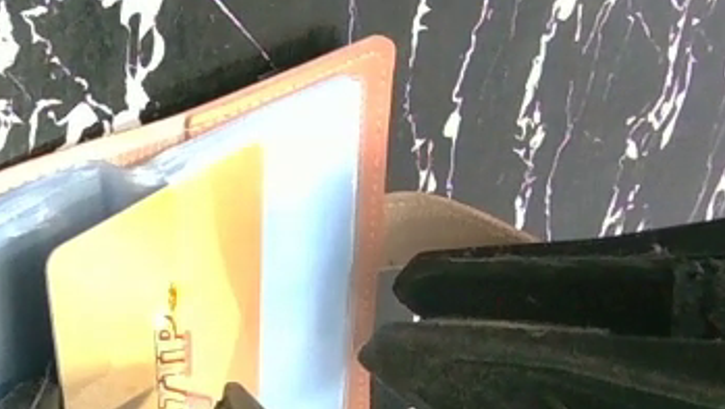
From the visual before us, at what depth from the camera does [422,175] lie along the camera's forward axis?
0.239 metres

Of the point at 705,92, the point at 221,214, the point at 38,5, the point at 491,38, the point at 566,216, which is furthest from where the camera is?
the point at 705,92

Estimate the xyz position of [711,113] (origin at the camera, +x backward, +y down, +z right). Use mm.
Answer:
(-422, -36, 140)

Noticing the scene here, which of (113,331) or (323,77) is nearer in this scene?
(113,331)

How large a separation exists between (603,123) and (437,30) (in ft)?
0.402

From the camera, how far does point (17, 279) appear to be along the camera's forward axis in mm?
130

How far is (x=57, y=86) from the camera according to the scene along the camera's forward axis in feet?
0.441

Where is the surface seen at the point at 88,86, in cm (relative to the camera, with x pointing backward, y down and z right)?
(-14.0, -1.9, -4.3)

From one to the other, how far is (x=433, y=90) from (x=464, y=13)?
0.019 meters

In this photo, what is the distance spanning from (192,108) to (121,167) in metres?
0.020

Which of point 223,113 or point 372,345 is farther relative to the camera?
point 372,345

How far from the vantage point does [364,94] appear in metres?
0.191

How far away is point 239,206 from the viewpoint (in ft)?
0.522

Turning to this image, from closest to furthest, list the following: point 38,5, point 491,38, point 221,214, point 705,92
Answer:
point 38,5
point 221,214
point 491,38
point 705,92

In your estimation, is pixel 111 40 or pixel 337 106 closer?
pixel 111 40

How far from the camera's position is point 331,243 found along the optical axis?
0.634 feet

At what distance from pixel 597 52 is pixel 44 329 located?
0.697ft

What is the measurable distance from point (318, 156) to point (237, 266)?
29 mm

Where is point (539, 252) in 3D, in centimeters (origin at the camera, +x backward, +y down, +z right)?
(-19.9, 1.0, 3.5)

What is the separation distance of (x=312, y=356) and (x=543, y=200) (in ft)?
0.427

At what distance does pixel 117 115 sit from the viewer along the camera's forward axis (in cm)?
14.6

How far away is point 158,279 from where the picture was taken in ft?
0.472

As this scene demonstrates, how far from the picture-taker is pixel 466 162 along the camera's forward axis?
25.6 cm
